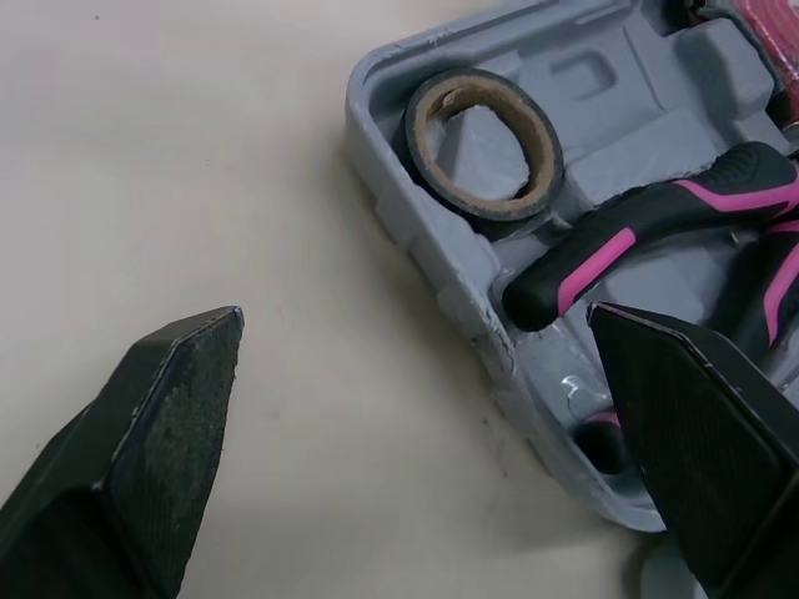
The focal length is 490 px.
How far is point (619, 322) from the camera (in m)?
0.09
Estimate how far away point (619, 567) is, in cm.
11.6
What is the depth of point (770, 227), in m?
0.14
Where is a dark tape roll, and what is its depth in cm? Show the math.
Pixel: (487, 204)
Opposite edges: (423, 85), (544, 207)
Span in pixels = √((544 - 423)² + (207 - 85)²) = 172 px
Real span ≈ 4.2 cm
Distance = focal length · real span / span in pixels = 490 · 4.2 / 172 = 12.0 cm
